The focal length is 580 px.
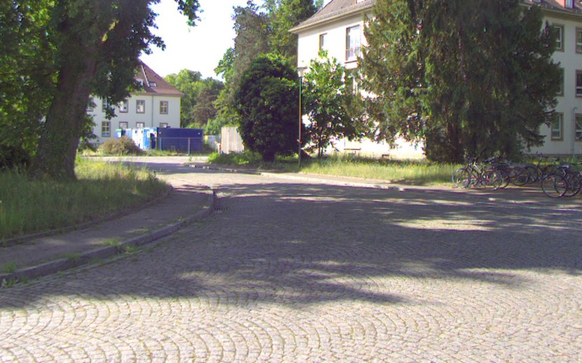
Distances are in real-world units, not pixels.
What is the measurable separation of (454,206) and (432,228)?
3485 mm

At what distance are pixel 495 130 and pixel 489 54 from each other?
10.8ft

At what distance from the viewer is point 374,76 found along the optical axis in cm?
2962

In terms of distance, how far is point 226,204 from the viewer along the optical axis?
14618 mm

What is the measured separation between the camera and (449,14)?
26442 mm

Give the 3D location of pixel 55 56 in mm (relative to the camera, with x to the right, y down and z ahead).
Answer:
(-4642, -2365, 10880)

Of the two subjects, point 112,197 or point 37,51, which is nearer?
point 112,197

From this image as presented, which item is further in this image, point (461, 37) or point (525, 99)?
point (525, 99)

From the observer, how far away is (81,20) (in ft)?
32.7

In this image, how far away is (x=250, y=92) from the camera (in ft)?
115

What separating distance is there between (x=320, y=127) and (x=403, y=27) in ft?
36.7

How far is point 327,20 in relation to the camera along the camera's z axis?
165 feet

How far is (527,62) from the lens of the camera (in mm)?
29479

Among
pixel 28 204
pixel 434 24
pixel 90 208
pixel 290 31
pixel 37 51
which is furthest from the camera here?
pixel 290 31

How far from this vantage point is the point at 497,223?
11.0 m

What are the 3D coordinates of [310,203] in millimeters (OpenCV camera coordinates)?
(429, 500, 14036)

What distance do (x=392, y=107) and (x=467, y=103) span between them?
334cm

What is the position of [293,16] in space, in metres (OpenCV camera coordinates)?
(0.25, -16.21, 58.08)

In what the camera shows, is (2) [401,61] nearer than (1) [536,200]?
No

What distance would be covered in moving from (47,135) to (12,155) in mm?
6883

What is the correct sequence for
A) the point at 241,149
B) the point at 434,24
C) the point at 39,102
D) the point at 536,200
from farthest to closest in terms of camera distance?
the point at 241,149, the point at 434,24, the point at 39,102, the point at 536,200

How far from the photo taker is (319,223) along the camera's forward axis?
35.2 feet

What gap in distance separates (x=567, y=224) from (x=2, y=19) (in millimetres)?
15468
